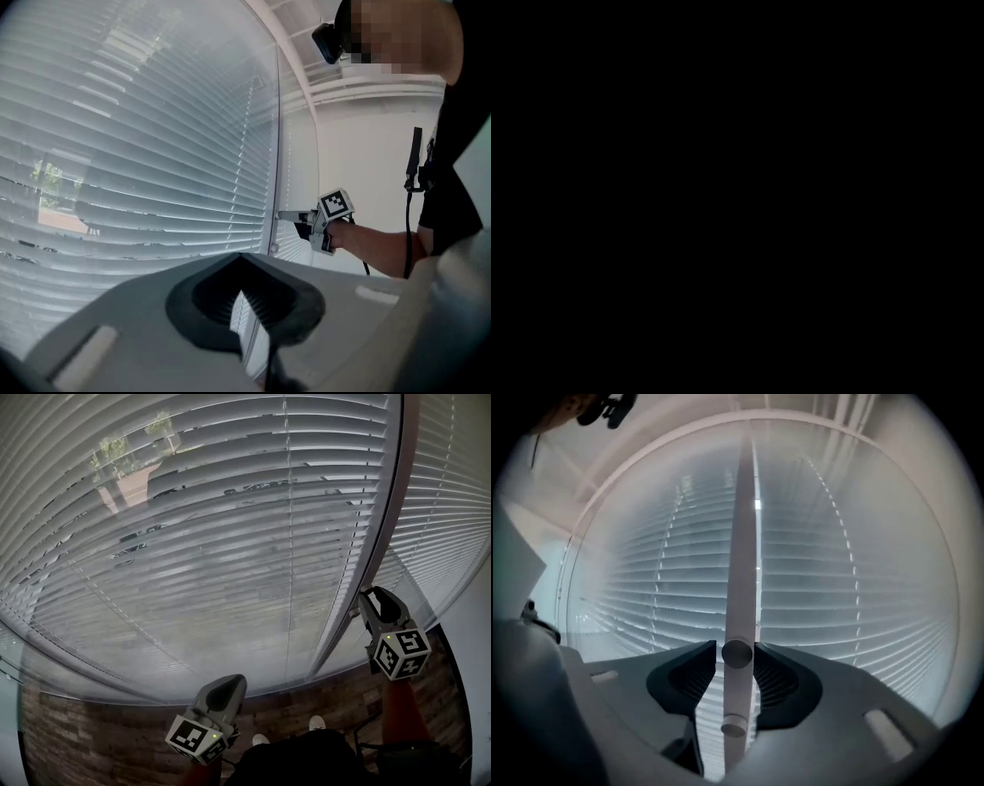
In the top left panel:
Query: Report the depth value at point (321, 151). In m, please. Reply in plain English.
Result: The distance between the camera and point (321, 151) comes out to 1.450 metres.
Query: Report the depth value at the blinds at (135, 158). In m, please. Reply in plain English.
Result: The distance between the camera and the blinds at (135, 158) comes out to 0.140 metres.
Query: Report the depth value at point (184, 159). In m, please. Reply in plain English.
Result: The distance between the camera and point (184, 159) comes out to 0.204 metres.
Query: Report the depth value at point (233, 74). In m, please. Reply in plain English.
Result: The distance between the camera and point (233, 74) comes out to 0.282 metres.
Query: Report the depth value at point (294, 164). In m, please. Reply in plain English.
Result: The distance between the camera and point (294, 164) comes out to 0.657 metres.
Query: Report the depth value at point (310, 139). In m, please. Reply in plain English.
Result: The distance between the camera and point (310, 139) comes out to 1.083 metres.
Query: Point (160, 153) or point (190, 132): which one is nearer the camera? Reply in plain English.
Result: Comparing point (160, 153) with point (190, 132), the nearer to the camera is point (160, 153).
